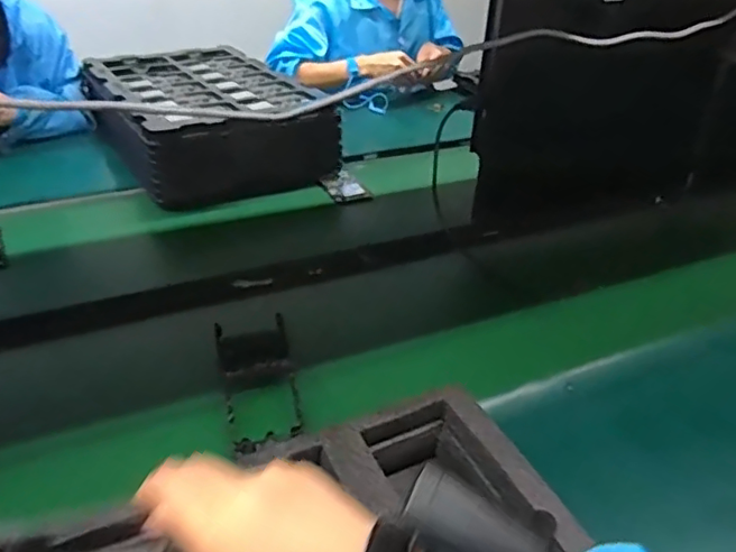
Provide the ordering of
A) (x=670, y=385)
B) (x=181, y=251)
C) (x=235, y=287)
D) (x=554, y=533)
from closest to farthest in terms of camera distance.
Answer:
(x=554, y=533), (x=670, y=385), (x=235, y=287), (x=181, y=251)

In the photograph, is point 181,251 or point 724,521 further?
point 181,251

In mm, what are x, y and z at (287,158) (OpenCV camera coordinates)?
(-136, -198, 1070)

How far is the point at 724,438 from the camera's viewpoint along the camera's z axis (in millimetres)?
635

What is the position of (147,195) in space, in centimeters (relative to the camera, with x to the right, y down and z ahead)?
(-35.3, -12.9, 101.6)

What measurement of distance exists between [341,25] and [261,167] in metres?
0.549

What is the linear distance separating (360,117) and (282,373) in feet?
2.942

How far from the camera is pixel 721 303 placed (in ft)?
2.485

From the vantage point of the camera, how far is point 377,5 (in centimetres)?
142.9

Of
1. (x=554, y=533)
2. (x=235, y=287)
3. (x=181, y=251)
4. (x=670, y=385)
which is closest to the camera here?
(x=554, y=533)

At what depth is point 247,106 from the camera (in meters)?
1.086

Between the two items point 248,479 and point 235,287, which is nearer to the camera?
point 248,479

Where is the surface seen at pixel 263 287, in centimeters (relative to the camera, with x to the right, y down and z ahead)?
(-13.3, 1.5, 80.5)

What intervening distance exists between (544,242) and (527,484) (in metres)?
0.687

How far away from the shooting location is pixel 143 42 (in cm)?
152.0

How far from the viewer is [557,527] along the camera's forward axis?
1.472 ft

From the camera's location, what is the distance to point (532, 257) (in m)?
1.106

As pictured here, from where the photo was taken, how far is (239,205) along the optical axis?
1.056 metres

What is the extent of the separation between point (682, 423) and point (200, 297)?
559 mm

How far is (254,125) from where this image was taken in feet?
3.295

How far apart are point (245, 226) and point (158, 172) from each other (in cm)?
15.9

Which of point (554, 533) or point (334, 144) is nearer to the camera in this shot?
point (554, 533)

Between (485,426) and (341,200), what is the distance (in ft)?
1.992
